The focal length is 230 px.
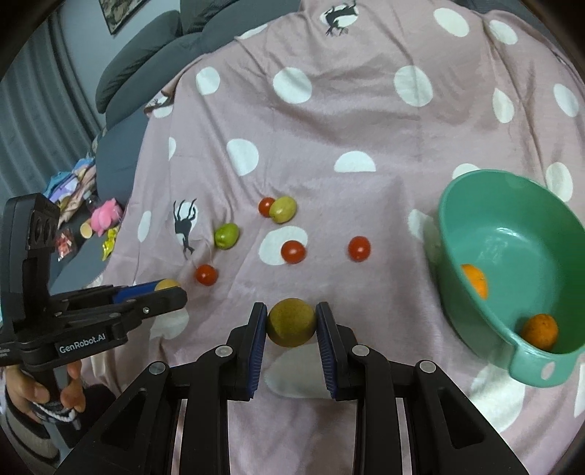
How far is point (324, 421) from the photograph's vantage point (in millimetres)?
129

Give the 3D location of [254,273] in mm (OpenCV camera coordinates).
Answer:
(-46, 29, 279)

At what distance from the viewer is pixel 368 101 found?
0.285 metres

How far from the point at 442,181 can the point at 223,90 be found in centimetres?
42.6

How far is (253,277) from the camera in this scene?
275 mm

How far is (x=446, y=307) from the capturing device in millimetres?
143

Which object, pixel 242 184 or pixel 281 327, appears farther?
pixel 242 184

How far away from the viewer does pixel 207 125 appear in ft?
1.213

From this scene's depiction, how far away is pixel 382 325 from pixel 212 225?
266 mm

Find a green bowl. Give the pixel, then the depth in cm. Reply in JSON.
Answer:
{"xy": [475, 307], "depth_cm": 9.7}

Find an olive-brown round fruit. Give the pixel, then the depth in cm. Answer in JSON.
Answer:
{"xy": [291, 322], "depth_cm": 10.4}

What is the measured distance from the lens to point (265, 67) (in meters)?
0.293

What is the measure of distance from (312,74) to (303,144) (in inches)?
5.06

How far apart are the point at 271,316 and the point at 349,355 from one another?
0.046 m

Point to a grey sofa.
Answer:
(146, 62)

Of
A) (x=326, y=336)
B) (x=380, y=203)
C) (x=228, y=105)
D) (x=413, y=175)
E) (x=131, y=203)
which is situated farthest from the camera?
(x=131, y=203)

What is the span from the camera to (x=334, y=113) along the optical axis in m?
0.310

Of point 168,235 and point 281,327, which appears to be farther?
point 168,235

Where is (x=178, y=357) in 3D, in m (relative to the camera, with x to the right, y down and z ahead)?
(-0.111, 0.105, 0.183)

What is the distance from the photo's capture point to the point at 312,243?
285mm
